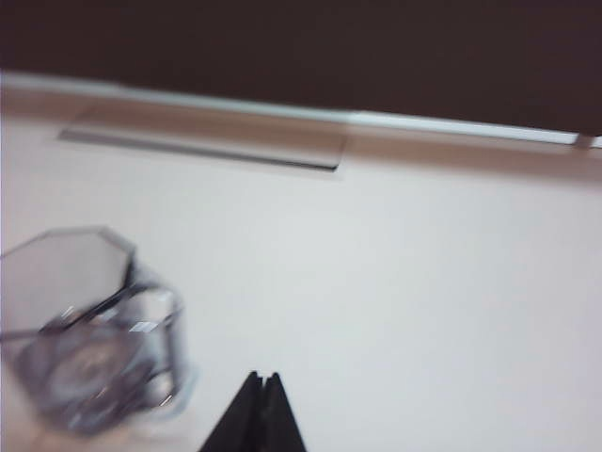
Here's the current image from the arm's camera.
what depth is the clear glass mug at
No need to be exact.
about 22 centimeters
